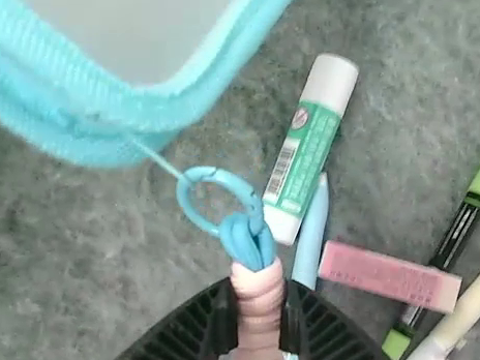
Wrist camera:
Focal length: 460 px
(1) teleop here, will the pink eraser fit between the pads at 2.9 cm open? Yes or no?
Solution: Yes
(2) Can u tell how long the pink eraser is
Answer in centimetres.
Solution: 6.0
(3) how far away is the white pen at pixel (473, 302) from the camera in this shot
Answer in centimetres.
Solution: 21.5
